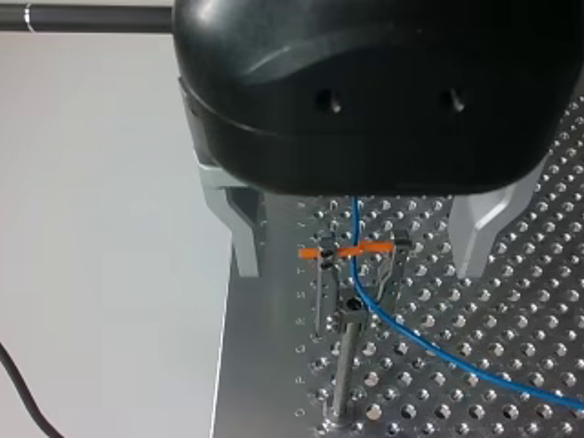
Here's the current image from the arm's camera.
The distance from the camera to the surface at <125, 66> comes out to 0.580 meters.
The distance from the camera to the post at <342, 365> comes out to 0.264 meters.
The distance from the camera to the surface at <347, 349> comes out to 0.249 meters.
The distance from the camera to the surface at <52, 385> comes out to 0.359 meters.
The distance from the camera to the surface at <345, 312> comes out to 0.224 meters.
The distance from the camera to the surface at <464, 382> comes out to 0.330 meters.
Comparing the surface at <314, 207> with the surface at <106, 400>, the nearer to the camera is the surface at <106, 400>.
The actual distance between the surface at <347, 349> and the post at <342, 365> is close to 0.019 meters.
